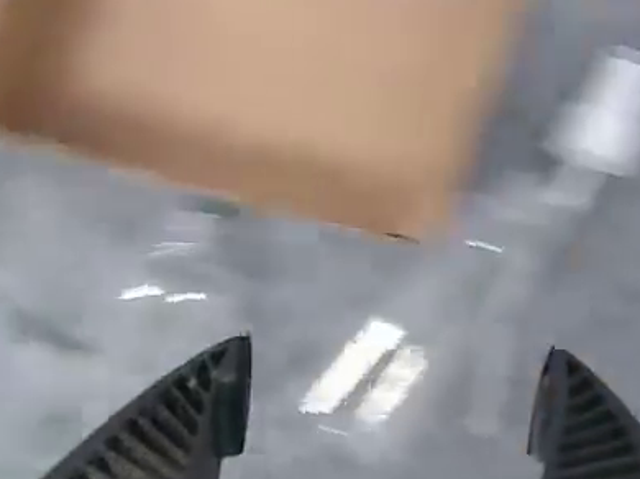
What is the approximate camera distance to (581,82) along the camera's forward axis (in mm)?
272

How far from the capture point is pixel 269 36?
0.286 m

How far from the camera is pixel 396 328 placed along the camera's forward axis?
0.273 metres

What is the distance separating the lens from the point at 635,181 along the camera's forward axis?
273mm

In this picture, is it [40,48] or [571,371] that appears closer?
[571,371]

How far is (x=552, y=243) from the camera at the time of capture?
273mm

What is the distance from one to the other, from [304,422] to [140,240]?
0.091 meters

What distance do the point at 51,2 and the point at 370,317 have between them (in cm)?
16.6

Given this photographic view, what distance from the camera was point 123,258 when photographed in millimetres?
274

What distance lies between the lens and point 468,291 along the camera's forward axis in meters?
0.273

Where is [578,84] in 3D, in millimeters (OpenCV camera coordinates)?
(95, -57, 272)

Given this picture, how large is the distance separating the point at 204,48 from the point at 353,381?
0.456 feet

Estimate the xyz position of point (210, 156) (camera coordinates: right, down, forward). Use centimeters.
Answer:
(-4.2, -3.2, 28.4)

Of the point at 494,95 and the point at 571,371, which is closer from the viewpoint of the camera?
the point at 571,371

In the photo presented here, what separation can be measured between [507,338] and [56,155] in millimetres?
180

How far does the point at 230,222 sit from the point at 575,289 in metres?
0.130

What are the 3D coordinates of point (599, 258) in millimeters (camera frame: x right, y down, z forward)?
(104, 7, 273)

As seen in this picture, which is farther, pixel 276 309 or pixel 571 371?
pixel 276 309

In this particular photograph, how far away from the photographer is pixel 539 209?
0.894 ft

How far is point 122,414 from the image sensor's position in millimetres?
110

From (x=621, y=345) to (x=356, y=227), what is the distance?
0.354 ft
